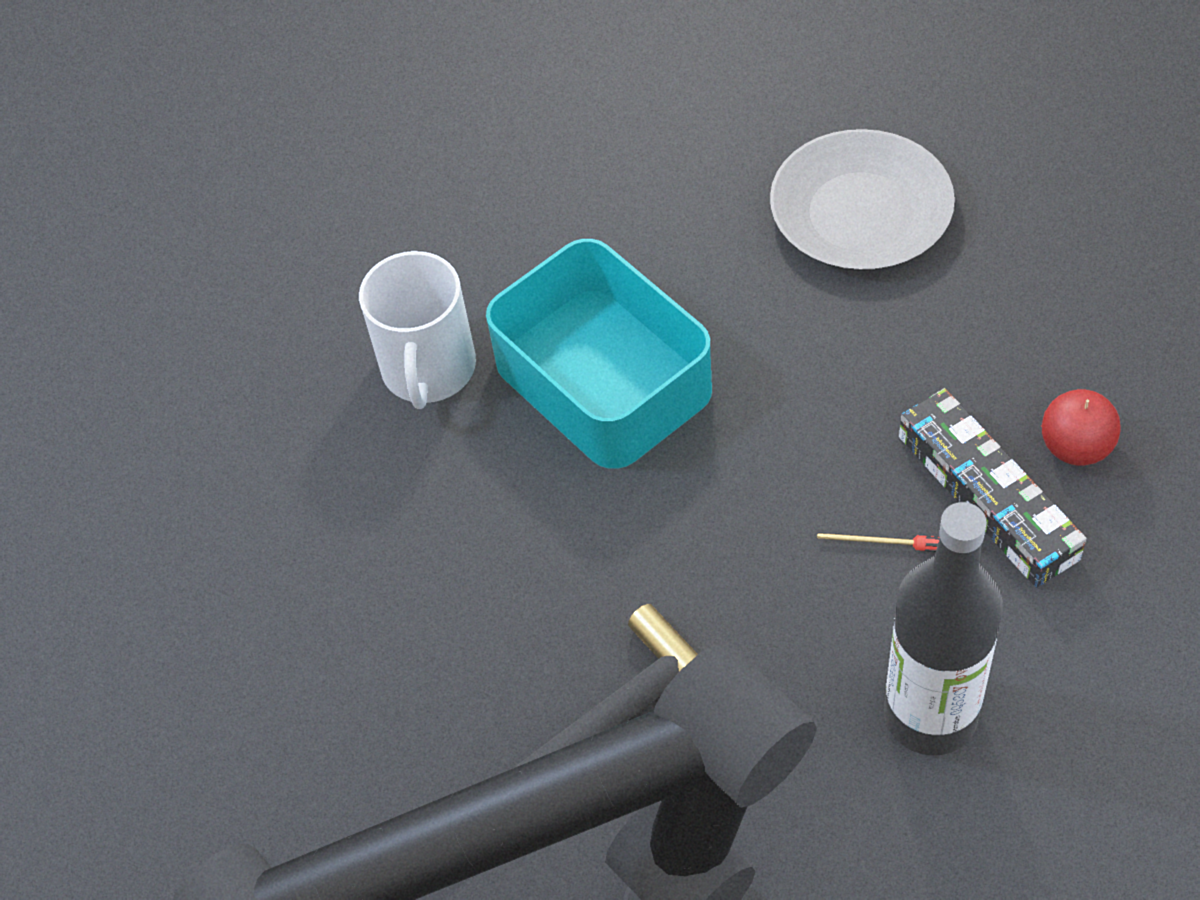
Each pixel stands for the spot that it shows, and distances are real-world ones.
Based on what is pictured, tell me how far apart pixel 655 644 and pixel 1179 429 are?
509 millimetres

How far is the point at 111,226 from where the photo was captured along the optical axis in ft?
6.11

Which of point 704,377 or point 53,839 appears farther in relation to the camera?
point 704,377

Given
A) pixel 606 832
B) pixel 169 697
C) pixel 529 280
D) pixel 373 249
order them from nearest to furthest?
pixel 606 832, pixel 169 697, pixel 529 280, pixel 373 249

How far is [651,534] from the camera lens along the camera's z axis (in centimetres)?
161.9

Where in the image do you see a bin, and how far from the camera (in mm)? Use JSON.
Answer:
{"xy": [601, 352], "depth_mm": 1727}

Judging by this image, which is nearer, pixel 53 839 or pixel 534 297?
pixel 53 839

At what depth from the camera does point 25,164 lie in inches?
75.53

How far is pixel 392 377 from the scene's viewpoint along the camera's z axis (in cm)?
169.6

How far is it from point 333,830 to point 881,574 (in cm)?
50.4

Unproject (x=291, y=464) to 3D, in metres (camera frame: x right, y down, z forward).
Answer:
(-0.280, 0.013, 1.688)

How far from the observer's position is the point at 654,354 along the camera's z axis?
5.648ft

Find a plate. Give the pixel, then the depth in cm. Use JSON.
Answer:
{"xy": [862, 199], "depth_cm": 180.3}

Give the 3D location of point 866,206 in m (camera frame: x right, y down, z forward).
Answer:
(0.258, -0.236, 1.798)

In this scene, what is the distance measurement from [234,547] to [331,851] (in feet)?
1.50

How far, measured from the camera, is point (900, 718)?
4.793ft

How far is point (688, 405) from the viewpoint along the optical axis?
5.461 feet

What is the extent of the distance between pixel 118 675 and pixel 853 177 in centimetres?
83.7

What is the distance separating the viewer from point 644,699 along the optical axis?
4.958 feet
